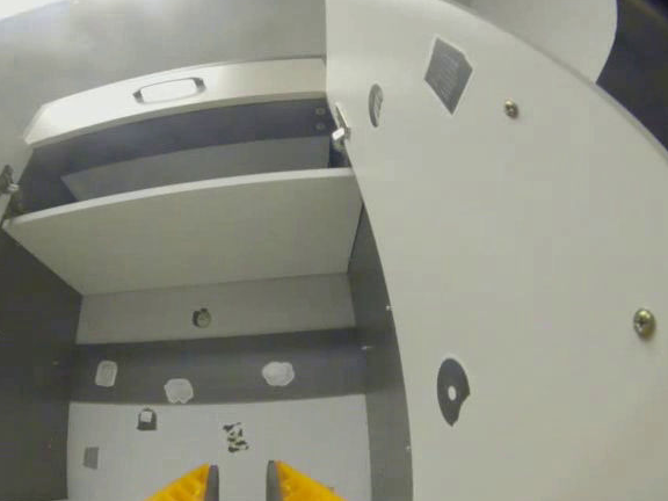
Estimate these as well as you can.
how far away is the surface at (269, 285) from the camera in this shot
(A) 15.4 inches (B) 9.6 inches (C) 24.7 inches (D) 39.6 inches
(C) 24.7 inches
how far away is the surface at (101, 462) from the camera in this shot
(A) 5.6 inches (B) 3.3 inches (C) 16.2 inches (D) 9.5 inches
(C) 16.2 inches
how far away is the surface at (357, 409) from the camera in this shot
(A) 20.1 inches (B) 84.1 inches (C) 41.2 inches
(A) 20.1 inches
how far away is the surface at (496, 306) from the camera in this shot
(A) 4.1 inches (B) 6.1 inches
(B) 6.1 inches
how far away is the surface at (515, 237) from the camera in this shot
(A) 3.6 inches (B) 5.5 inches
(B) 5.5 inches
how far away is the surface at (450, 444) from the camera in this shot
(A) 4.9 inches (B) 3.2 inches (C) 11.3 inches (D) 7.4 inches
(D) 7.4 inches
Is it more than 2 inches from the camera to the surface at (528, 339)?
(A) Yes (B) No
(A) Yes
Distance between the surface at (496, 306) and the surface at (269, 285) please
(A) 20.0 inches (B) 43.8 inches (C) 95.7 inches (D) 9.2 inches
(A) 20.0 inches
